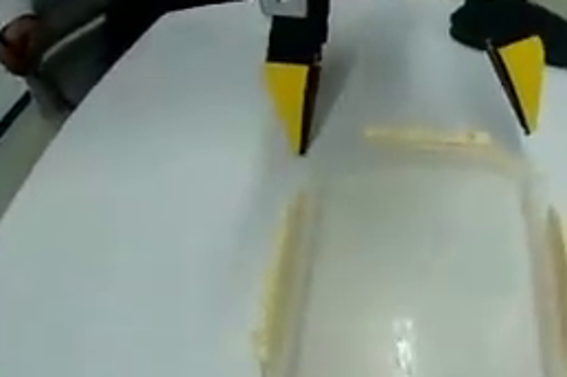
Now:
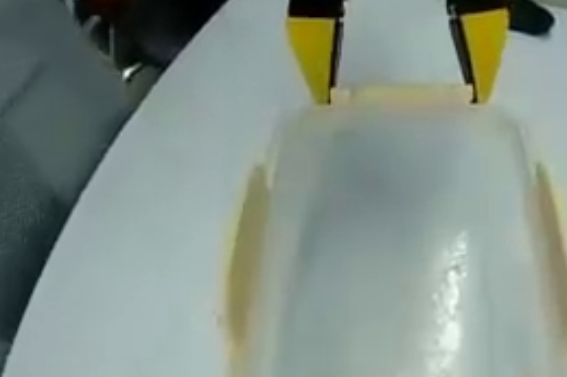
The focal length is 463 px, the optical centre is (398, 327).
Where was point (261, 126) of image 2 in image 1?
[113, 309]
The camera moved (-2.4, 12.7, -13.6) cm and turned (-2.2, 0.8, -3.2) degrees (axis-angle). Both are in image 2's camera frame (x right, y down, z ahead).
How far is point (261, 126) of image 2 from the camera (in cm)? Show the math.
Same point in image 1: (113, 309)
Lens distortion: too large to triangulate
Estimated depth ≈ 30.6 cm
